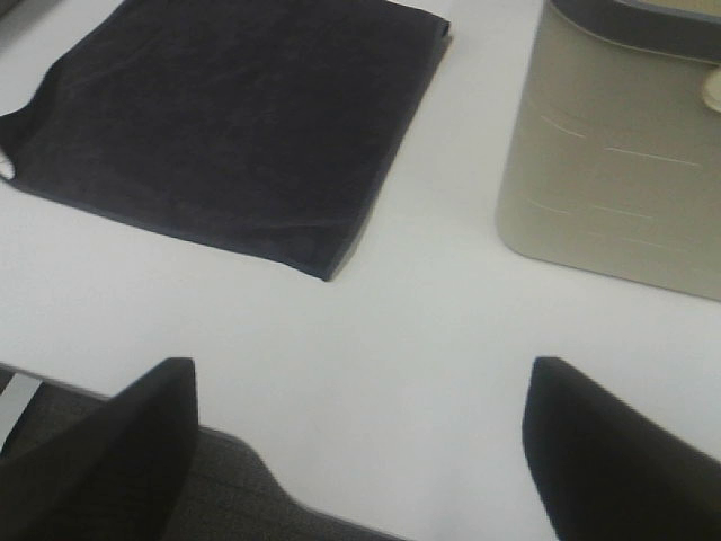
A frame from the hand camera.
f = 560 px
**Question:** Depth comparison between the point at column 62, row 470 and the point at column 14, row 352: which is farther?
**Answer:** Of the two, the point at column 62, row 470 and the point at column 14, row 352, the farther is the point at column 14, row 352.

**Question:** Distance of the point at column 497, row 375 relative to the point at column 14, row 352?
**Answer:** The direct distance between the point at column 14, row 352 and the point at column 497, row 375 works out to 31.6 centimetres.

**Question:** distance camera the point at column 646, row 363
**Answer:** The camera is separated from the point at column 646, row 363 by 36.4 centimetres.

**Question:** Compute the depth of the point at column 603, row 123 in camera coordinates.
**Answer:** From where the picture was taken, the point at column 603, row 123 is about 28.3 centimetres away.

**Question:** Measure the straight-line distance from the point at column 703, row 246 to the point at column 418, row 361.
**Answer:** The direct distance between the point at column 703, row 246 and the point at column 418, row 361 works out to 18.4 centimetres.

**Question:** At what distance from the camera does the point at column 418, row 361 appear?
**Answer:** The estimated depth of the point at column 418, row 361 from the camera is 36.7 centimetres.

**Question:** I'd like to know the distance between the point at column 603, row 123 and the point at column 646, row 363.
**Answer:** The vector from the point at column 603, row 123 to the point at column 646, row 363 has a length of 16.9 centimetres.

